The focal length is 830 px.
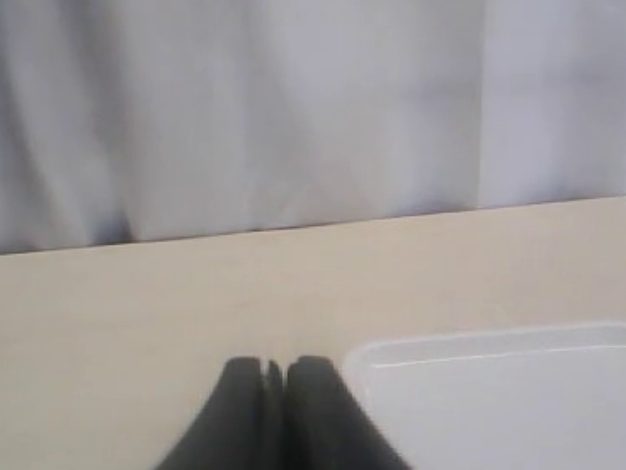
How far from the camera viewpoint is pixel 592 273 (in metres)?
0.631

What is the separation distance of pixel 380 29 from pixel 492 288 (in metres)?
0.221

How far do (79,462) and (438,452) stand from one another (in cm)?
20.1

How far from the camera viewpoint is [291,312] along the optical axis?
0.609 metres

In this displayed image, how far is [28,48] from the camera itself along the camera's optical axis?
2.137ft

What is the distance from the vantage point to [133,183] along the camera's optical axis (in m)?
0.717

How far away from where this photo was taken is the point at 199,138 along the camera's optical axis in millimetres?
700

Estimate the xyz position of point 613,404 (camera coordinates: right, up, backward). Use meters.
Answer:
(0.170, -0.096, -0.484)

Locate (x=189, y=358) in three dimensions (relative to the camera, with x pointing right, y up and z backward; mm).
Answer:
(-83, -83, -562)

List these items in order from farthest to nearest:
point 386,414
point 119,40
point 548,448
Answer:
1. point 119,40
2. point 386,414
3. point 548,448

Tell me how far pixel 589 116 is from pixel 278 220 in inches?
11.03

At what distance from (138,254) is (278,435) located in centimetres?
64.2

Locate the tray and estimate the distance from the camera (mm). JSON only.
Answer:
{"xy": [565, 443], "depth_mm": 457}

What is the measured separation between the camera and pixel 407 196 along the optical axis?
0.745 metres

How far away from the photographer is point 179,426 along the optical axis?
19.47 inches

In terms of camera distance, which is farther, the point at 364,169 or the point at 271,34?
the point at 364,169

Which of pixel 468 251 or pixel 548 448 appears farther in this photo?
pixel 468 251

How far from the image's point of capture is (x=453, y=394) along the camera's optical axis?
19.81 inches
